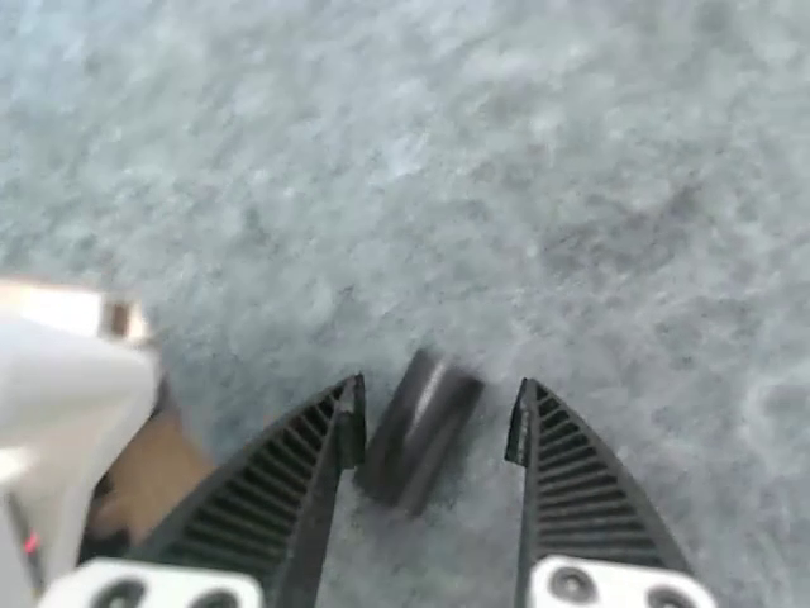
How long is the dark sleeve at its longest point in centimetres? Round it. Number only.

3

What's the minimum gripper opening that fits around the dark sleeve in centimetres? Round it. Number only.

2

